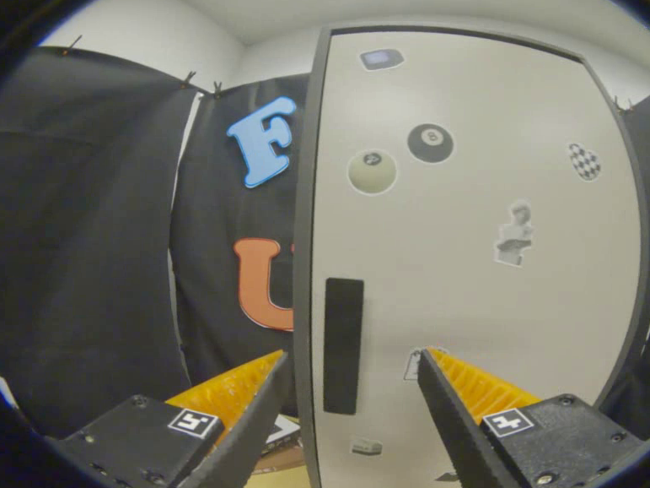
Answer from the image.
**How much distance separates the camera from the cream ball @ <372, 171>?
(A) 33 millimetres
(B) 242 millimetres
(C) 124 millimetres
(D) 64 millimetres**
(B)

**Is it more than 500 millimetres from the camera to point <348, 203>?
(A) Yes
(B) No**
(B)

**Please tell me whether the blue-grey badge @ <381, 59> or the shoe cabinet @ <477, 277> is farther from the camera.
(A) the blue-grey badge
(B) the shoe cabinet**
(A)

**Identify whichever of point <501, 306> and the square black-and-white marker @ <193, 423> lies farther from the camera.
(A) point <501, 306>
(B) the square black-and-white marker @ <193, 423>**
(A)

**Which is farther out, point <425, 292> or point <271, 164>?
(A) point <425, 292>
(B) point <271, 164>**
(B)

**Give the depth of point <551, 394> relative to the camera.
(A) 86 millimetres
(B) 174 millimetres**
(B)

